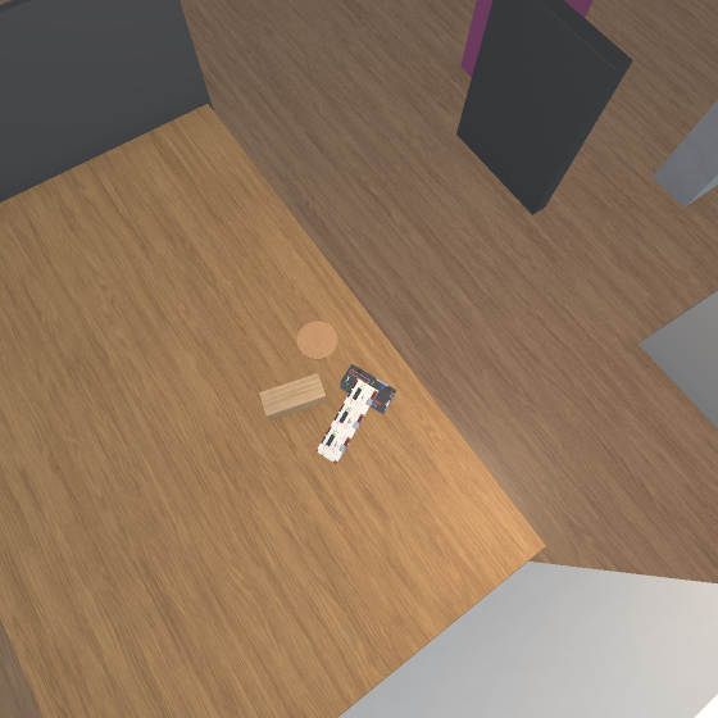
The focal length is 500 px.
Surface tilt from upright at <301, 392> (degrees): 90 degrees
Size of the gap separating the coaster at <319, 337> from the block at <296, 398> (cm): 5 centimetres
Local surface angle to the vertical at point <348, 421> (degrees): 68 degrees
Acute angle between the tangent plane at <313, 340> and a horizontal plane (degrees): 0 degrees
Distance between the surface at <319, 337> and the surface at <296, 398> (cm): 17 centimetres
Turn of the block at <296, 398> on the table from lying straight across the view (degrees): 20 degrees
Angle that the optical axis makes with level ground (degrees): 70 degrees
